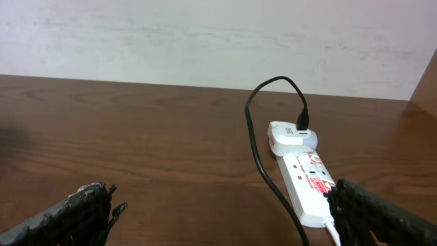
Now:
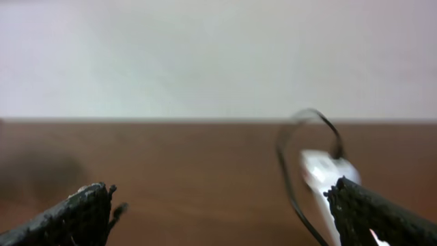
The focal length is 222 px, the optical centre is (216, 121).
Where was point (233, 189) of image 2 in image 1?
[201, 155]
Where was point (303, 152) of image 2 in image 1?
[272, 123]
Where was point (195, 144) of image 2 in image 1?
[163, 110]
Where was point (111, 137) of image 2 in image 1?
[68, 99]
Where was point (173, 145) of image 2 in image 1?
[138, 111]
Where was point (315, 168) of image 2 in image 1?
[282, 136]
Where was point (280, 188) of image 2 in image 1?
[247, 155]
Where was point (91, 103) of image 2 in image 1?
[44, 60]
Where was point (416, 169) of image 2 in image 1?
[370, 141]
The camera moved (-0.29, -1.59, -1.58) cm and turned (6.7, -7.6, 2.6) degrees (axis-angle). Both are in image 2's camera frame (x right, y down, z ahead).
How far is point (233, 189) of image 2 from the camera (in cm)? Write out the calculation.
In image 1: (201, 155)
Lens distortion: small
Without the rotation = (201, 155) rotated by (-6.7, 7.6, -2.6) degrees = (233, 182)
Disparity in y = 182 - 189 = -7 px, too small to triangulate
Depth by eye ≈ 38.3 cm
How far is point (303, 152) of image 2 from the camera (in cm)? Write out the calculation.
In image 1: (272, 123)
Lens distortion: small
Without the rotation = (272, 123) rotated by (-6.7, 7.6, -2.6) degrees = (306, 146)
Disparity in y = 146 - 152 = -6 px, too small to triangulate
Depth by eye ≈ 47.6 cm
